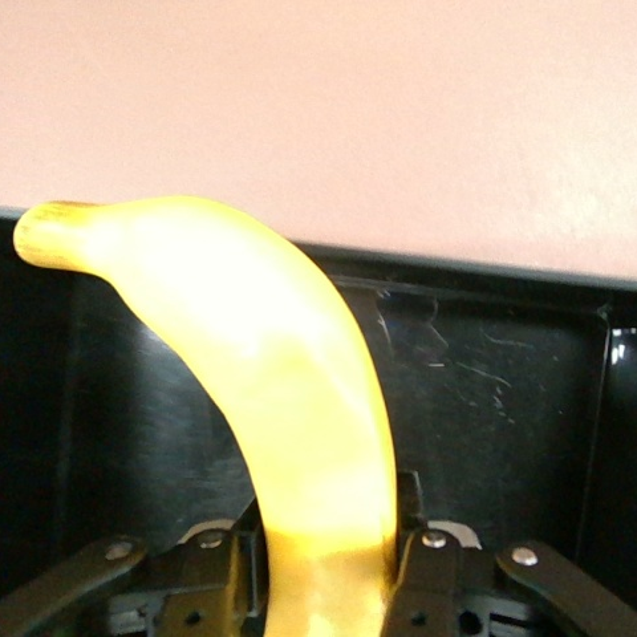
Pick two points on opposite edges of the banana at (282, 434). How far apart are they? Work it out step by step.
Physical span ≈ 10.2 cm
Opposite edges: (132, 202), (384, 591)
Span in the image = sqrt((384 - 132)^2 + (591 - 202)^2) = 463 px
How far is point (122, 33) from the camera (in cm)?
28.5
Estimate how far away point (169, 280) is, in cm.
10.3
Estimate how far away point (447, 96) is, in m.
0.28
